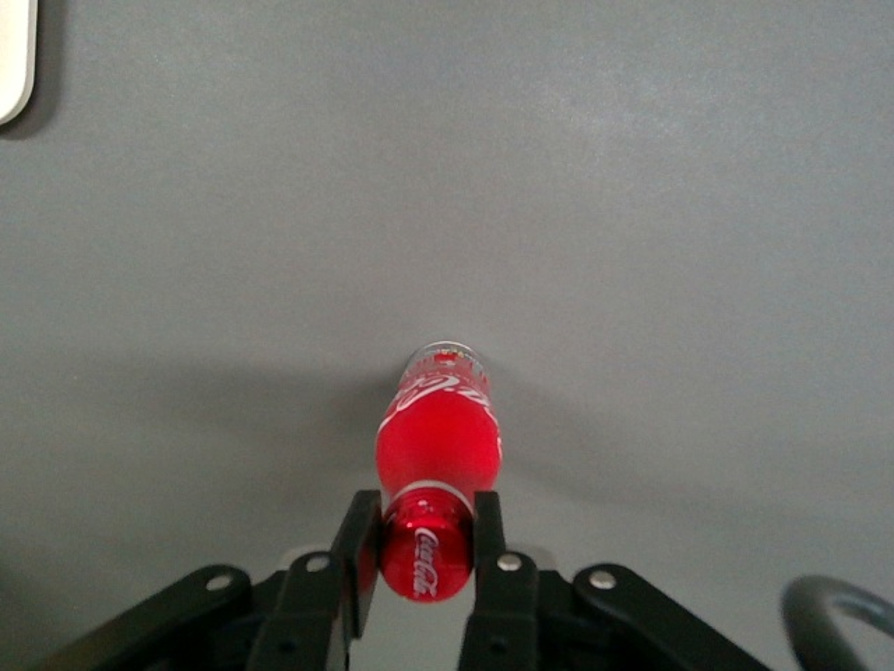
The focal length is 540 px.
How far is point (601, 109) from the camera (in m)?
0.30
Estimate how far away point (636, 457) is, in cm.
33.1
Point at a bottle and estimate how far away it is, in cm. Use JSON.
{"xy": [439, 453], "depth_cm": 17.5}
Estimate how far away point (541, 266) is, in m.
0.31
